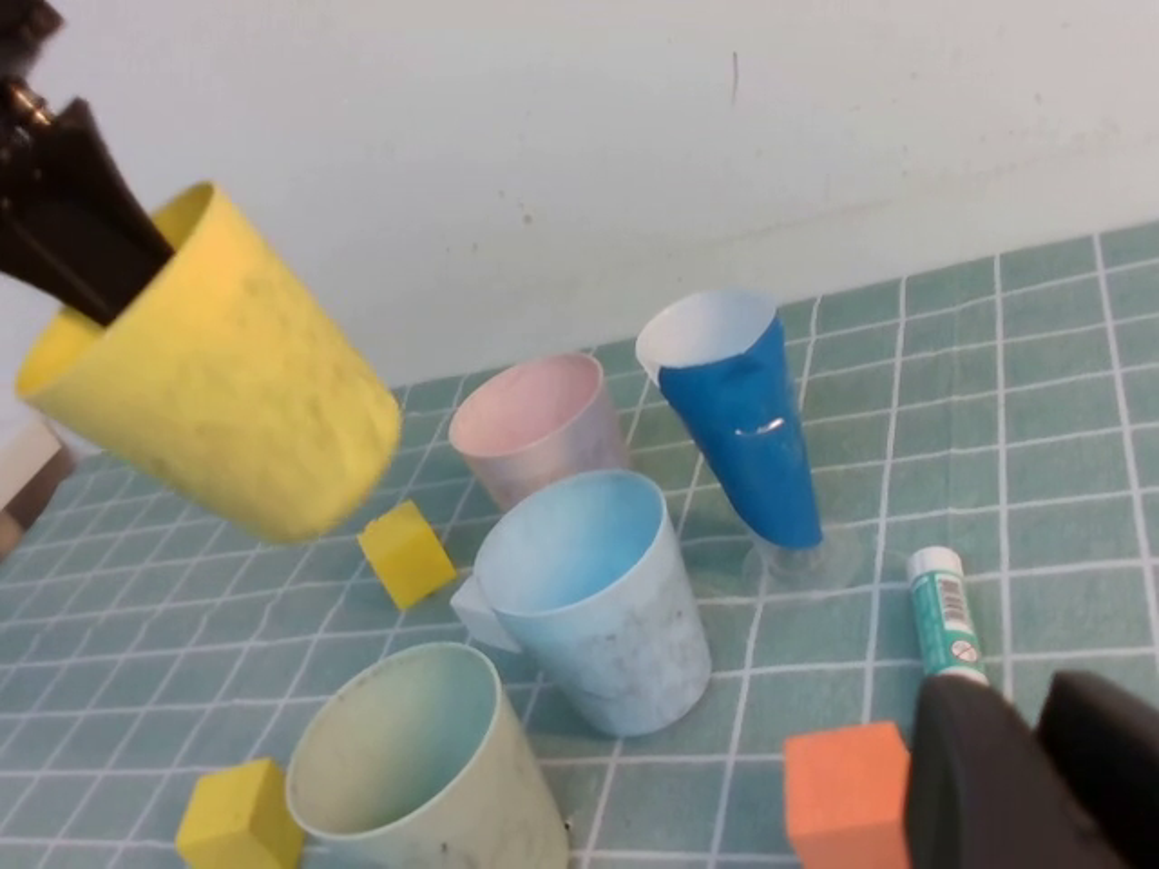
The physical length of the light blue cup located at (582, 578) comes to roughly 98 millimetres.
